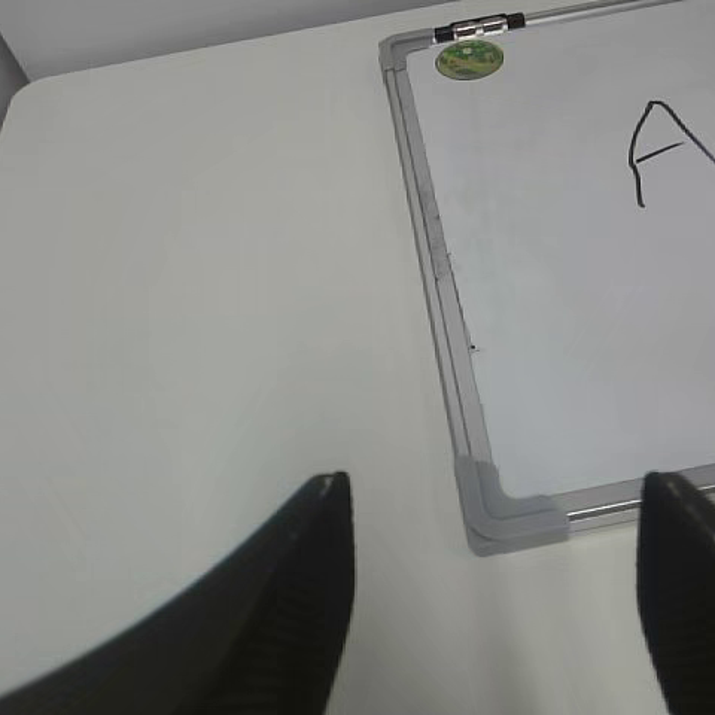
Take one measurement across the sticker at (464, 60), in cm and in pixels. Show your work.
Physical size: about 5.3 cm
Edges: (437, 60), (502, 60)
Size in the image = 502 - 437 = 65 px
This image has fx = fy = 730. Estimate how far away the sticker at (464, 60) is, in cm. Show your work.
Distance = focal length * physical size / size in the image = 730 * 5.3 / 65 = 59.5 cm
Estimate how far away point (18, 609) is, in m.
0.35
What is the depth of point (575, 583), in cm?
33.7
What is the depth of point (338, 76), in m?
0.60
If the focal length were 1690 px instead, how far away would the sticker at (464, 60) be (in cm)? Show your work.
Distance = focal length * physical size / size in the image = 1690 * 5.3 / 65 = 137.8 cm
